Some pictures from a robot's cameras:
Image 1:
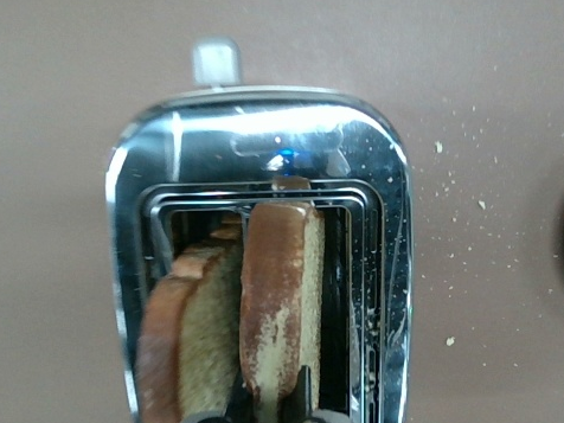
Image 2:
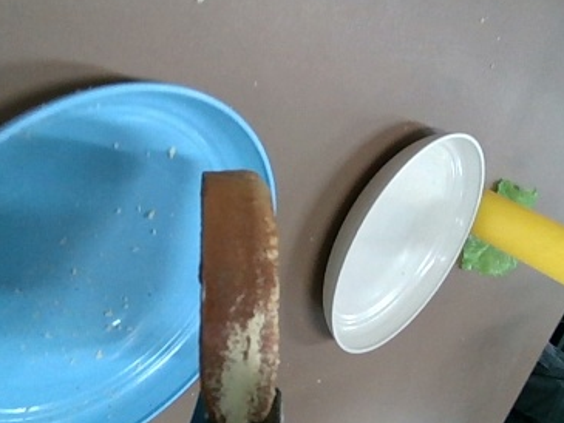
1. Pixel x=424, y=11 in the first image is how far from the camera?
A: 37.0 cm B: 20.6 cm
A
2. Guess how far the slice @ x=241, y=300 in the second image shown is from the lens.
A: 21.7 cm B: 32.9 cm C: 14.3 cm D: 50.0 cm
C
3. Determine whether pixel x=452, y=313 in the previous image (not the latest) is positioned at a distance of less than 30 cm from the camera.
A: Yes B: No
B
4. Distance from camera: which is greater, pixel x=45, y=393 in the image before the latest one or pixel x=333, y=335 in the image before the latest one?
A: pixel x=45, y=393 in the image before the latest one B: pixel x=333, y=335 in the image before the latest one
A
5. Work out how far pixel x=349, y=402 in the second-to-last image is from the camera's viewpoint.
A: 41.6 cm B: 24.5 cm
B
